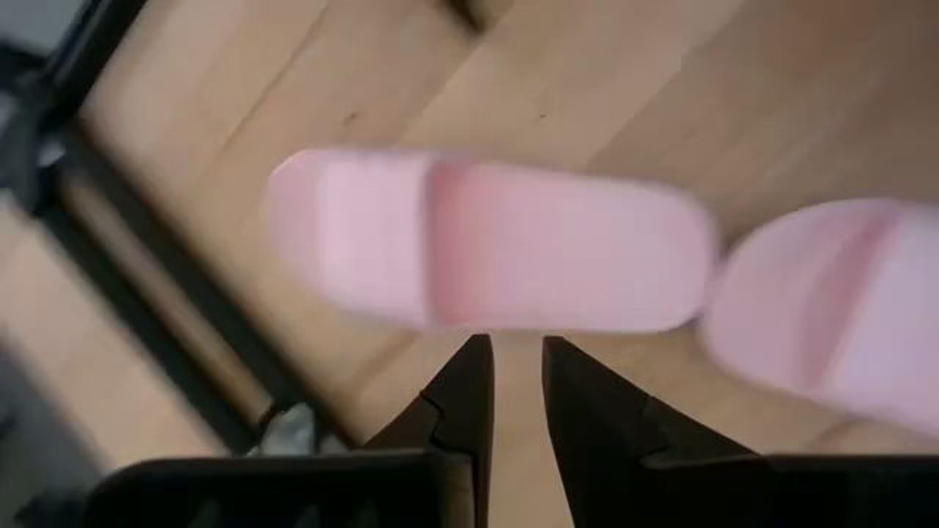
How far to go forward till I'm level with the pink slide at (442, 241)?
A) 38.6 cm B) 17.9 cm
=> B)
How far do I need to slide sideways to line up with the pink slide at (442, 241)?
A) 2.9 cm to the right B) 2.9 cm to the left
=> B)
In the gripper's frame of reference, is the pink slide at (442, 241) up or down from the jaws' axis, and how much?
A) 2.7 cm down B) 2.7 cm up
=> A)
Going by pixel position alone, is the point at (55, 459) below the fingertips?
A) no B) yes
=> B)
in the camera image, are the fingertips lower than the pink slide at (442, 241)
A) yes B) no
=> A)
